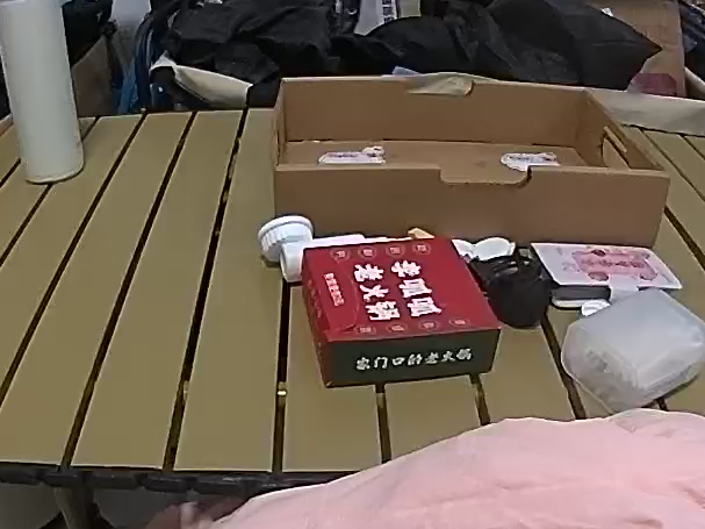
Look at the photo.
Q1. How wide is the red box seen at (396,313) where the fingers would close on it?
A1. 11.0 centimetres or so.

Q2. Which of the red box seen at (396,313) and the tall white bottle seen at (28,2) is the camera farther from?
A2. The tall white bottle is the farther one.

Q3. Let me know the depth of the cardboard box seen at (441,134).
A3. 68.8 centimetres from the camera.

